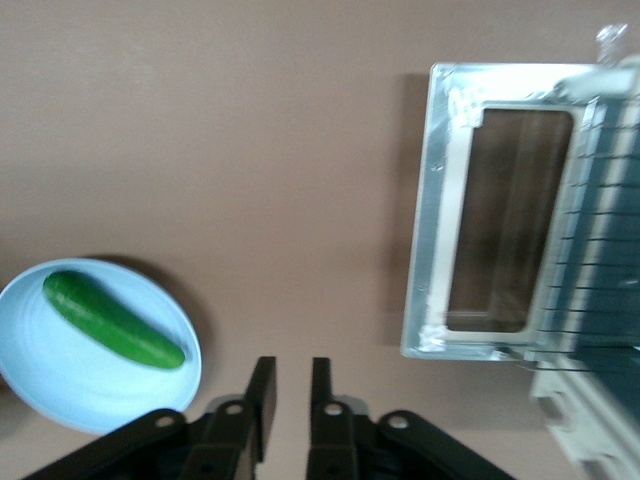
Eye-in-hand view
### Which side would I find the oven rack near column 601, row 229 on relative to my fingers, left or right?
a: right
b: left
a

### fingertips to the oven rack near column 601, row 229, forward component along the tool axis only?
a: 9.1cm
b: 4.2cm
c: 43.5cm
d: 19.9cm
d

